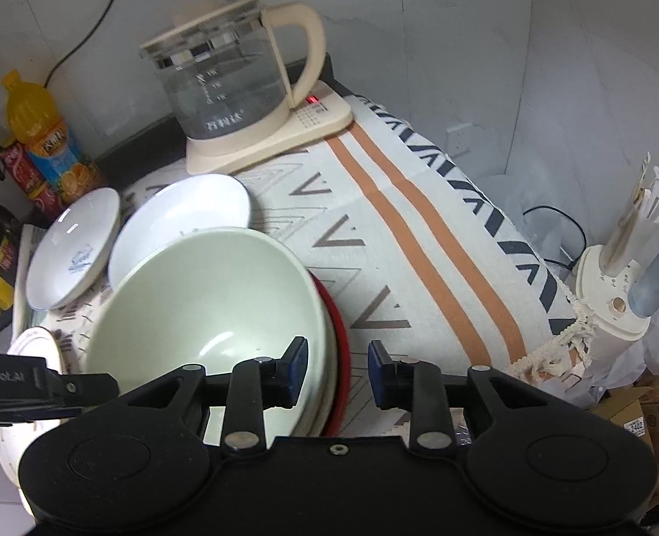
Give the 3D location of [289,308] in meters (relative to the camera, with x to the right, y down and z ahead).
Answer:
(-0.021, 0.021, 0.173)

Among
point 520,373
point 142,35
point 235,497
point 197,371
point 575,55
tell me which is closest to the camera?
point 235,497

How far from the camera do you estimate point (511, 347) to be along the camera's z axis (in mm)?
210

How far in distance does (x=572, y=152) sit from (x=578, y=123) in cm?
8.6

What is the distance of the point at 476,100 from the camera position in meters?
0.66

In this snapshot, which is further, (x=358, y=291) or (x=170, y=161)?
(x=170, y=161)

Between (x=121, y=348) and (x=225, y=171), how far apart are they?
0.838 ft

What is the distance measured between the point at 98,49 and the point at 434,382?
0.56m

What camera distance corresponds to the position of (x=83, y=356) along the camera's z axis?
267 millimetres

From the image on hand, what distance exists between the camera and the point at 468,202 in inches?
10.94

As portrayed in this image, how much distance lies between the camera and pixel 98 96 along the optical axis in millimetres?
364

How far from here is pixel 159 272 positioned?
173 millimetres

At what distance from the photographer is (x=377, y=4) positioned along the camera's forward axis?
421mm

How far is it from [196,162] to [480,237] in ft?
1.09

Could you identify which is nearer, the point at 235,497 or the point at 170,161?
the point at 235,497

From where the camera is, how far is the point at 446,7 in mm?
452

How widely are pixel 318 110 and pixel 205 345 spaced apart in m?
0.32

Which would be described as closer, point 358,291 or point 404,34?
point 358,291

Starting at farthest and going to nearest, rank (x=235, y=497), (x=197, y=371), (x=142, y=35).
(x=142, y=35)
(x=197, y=371)
(x=235, y=497)

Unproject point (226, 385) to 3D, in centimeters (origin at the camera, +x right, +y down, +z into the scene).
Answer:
(-3.0, 3.3, 8.6)

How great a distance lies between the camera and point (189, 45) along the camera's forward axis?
0.25 metres

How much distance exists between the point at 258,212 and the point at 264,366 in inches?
9.84

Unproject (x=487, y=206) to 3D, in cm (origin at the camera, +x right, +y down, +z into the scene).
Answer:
(14.5, -5.6, 27.3)
